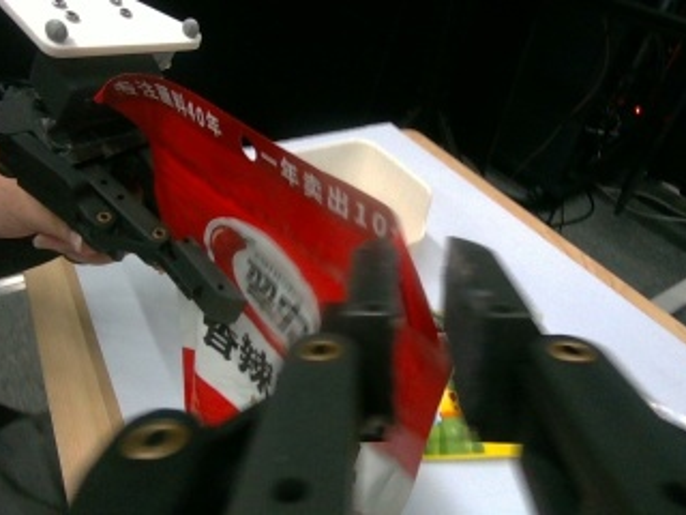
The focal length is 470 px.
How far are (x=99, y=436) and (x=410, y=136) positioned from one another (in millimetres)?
623

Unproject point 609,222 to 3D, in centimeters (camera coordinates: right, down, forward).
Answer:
(105.9, -14.1, 177.7)

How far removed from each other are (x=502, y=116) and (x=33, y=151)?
62.28 inches

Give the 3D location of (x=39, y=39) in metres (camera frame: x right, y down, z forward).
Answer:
(-0.113, -0.081, 0.180)

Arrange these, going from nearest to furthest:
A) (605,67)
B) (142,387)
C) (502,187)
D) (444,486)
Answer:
(444,486) < (142,387) < (605,67) < (502,187)

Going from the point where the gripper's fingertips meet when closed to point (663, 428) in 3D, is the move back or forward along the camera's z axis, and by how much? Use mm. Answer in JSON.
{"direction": "back", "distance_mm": 61}

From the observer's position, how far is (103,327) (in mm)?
418

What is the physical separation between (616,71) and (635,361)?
141.6 cm

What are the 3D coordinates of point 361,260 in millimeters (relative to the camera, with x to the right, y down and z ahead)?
(4, 1, 94)

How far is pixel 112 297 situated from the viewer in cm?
44.5

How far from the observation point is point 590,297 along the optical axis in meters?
0.501

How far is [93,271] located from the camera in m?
0.467

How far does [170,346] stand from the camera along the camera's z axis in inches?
16.05

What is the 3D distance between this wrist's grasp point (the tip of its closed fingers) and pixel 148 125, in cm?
14.3

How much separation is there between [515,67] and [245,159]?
1.512 m

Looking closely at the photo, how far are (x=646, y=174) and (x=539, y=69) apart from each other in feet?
3.140

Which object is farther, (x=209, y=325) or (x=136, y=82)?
(x=209, y=325)

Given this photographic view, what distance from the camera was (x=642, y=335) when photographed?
0.461 meters

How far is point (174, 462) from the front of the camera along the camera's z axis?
55 mm

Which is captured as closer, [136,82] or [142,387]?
[136,82]

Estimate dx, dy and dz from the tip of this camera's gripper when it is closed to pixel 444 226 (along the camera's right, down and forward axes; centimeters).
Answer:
(11.2, -4.5, 46.6)

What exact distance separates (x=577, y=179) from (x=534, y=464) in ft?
6.543

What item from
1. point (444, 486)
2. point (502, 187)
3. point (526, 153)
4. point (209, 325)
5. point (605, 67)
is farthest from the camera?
point (502, 187)

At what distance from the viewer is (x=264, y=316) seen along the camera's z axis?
0.199 metres

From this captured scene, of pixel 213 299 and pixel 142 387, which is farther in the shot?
pixel 142 387

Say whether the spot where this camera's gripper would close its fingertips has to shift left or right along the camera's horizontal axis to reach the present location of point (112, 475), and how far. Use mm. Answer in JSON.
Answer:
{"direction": "left", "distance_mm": 42}

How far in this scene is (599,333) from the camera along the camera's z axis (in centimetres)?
45.9
